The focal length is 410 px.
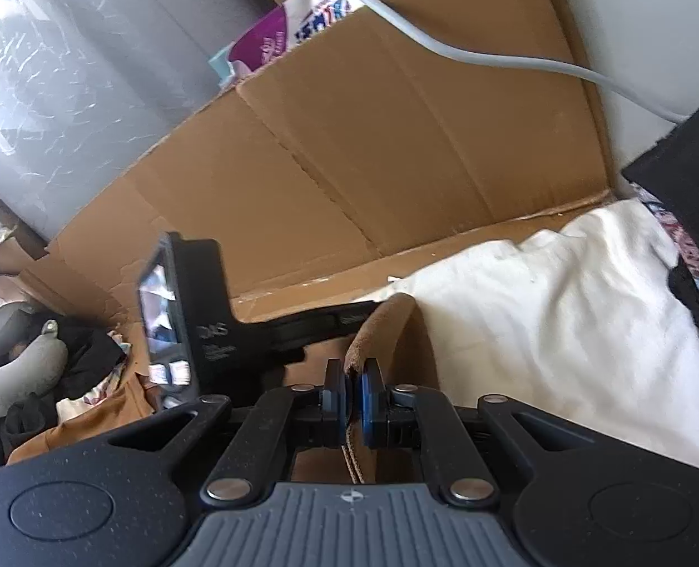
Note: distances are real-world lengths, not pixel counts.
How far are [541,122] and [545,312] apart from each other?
136mm

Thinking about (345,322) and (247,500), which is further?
(345,322)

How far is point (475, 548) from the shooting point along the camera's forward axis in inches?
1.79

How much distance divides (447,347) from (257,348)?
14.1 centimetres

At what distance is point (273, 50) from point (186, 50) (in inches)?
6.55

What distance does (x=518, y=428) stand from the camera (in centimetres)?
7.4

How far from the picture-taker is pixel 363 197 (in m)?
0.364

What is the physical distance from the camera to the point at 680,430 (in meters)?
0.168

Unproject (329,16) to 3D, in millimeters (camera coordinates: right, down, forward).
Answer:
(-17, -219, 293)

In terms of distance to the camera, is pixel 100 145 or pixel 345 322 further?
pixel 100 145

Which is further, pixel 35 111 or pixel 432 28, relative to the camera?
pixel 35 111

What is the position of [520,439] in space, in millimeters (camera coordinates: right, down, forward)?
(32, 29, 69)

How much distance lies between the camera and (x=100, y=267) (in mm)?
585

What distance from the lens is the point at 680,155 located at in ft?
0.535

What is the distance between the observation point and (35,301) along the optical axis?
66.3cm

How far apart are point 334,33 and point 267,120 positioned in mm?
98

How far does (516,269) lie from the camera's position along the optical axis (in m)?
0.276
